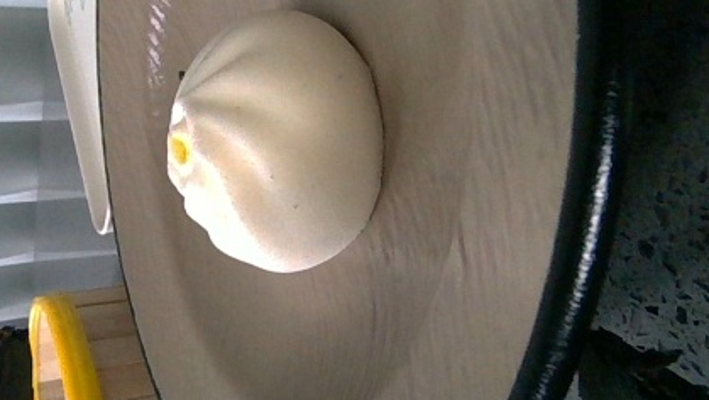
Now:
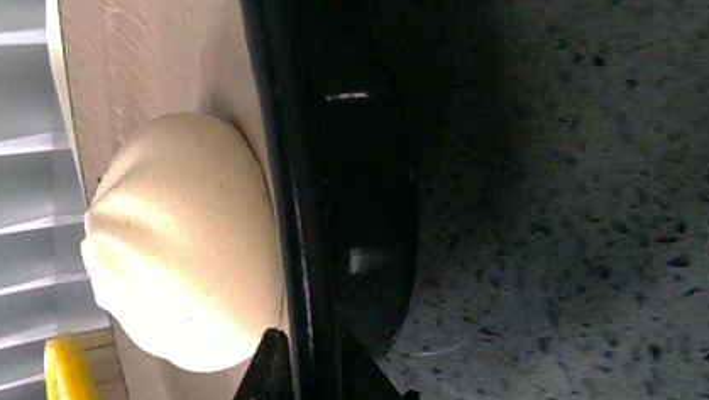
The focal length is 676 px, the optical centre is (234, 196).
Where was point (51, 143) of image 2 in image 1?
[41, 112]
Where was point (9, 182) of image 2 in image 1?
out of view
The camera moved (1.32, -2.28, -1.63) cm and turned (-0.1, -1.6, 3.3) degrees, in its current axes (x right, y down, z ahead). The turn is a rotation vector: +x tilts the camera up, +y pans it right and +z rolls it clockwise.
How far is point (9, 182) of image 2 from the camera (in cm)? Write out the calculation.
In image 1: out of view, so can't triangulate
Depth by eye ≈ 85.7 cm
